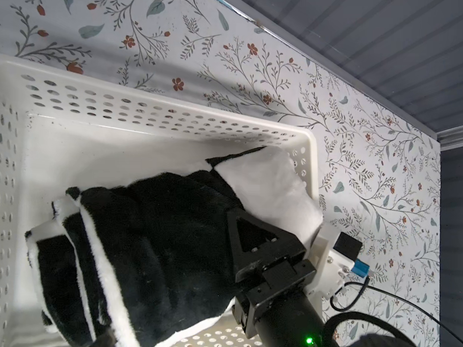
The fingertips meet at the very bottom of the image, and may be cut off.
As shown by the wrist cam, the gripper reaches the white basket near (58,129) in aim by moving up.
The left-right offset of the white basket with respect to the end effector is 189 millimeters to the left.
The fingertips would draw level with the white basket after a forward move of 210 millimeters.
